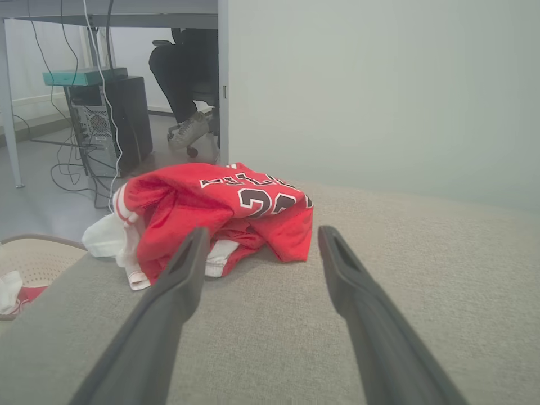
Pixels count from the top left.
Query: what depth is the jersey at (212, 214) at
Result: 252mm or so.
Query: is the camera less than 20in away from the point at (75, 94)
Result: No
